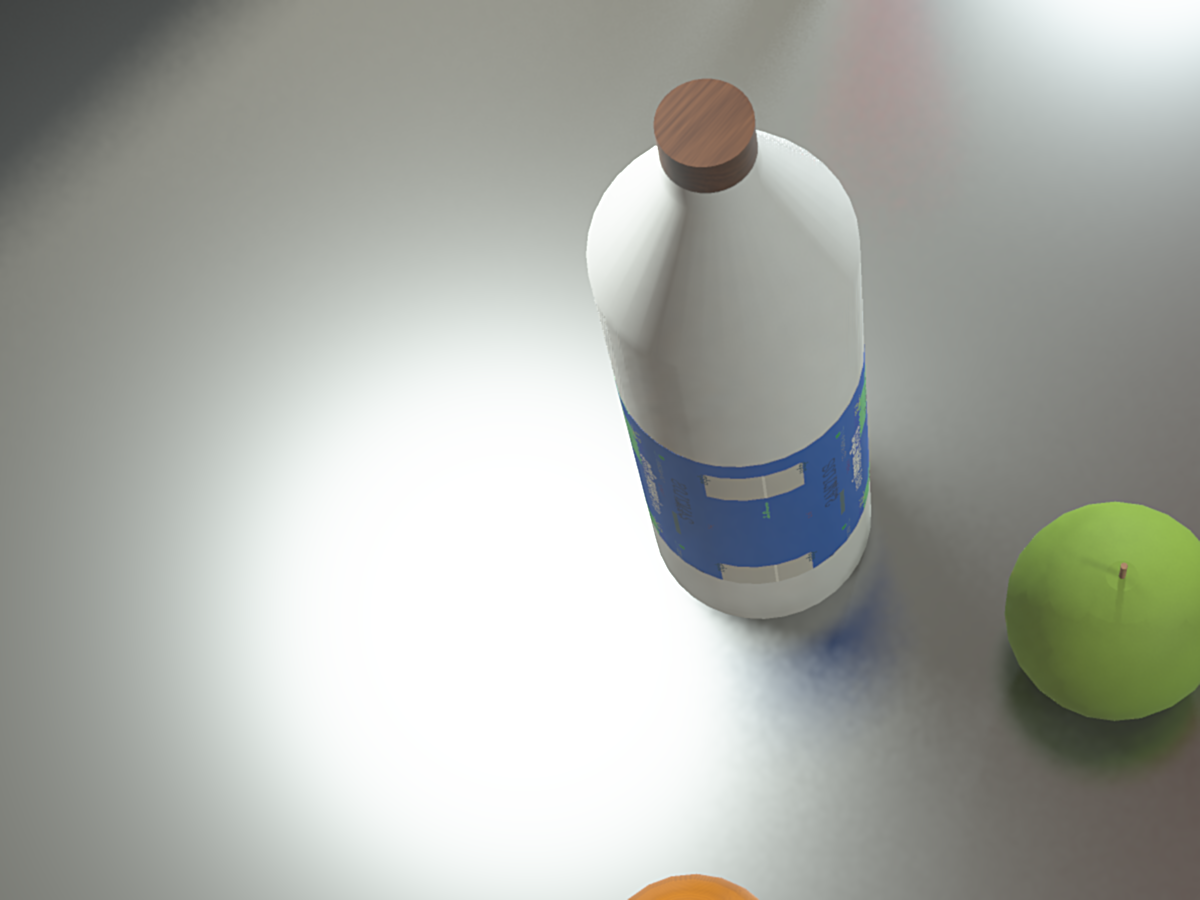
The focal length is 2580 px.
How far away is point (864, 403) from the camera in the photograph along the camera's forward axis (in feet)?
3.02

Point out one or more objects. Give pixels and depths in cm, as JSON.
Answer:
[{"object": "bottle", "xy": [738, 354], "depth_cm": 80.8}]

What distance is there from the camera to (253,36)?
1.16 metres

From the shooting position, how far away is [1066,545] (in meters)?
0.95

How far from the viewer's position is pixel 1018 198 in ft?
3.56

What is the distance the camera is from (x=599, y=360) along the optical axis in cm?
107.7

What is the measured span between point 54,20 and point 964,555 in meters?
0.48

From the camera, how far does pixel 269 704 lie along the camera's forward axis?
3.390 ft

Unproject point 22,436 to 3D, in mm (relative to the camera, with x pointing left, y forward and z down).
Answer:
(245, 1094, -6)

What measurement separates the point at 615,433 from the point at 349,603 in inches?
5.09

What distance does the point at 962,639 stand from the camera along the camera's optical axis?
1012 millimetres

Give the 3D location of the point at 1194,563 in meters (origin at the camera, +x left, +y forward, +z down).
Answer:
(-0.217, 0.944, 0.042)

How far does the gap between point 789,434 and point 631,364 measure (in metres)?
0.06

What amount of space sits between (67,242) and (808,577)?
369 millimetres

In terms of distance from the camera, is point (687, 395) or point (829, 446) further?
point (829, 446)

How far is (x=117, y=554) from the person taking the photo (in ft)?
3.50

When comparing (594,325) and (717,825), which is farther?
(594,325)

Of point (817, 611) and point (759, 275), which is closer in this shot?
point (759, 275)
